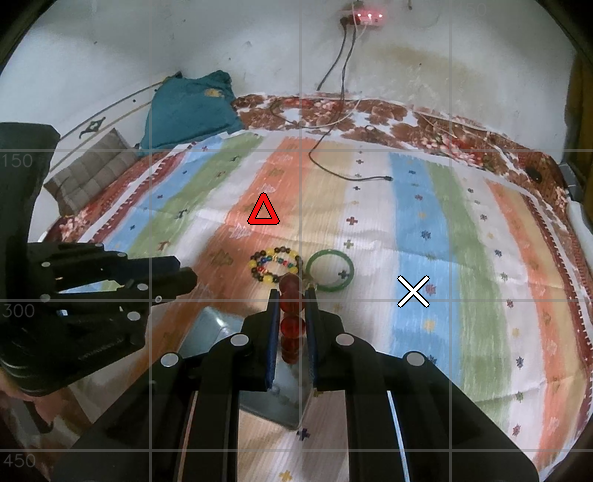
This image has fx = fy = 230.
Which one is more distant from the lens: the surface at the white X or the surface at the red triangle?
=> The surface at the red triangle
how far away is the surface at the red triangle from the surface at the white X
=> 30.5 centimeters
